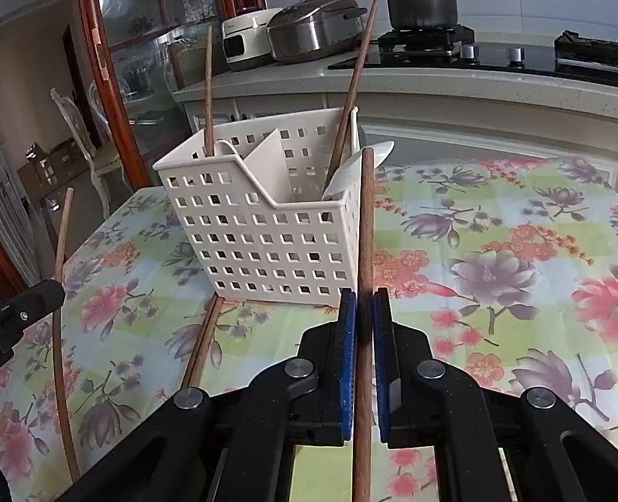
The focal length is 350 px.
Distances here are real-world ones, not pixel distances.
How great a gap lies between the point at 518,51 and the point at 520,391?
621 mm

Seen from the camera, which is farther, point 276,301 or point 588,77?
point 588,77

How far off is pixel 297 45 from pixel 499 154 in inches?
28.80

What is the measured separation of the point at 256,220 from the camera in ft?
0.847

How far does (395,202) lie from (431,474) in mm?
313

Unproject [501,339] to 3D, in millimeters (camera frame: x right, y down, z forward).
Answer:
(142, 70, 231)

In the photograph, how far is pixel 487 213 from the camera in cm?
35.5

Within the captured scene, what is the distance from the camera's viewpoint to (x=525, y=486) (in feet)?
0.169

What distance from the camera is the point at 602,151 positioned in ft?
1.400

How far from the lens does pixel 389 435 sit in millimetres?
69

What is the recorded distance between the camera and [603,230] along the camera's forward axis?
0.279 meters

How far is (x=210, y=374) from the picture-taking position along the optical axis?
27.2cm

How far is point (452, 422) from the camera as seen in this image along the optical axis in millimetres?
61

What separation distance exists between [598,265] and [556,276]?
0.169 feet

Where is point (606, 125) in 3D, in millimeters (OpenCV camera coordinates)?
(480, -197, 395)

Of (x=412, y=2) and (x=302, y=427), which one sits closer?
(x=302, y=427)

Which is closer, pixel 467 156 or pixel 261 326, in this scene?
pixel 261 326

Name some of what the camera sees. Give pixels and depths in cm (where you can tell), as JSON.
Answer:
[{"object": "white spoon", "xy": [356, 175]}, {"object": "kitchen counter", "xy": [532, 89], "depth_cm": 44.2}, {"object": "dark pot", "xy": [421, 1], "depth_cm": 66.8}]
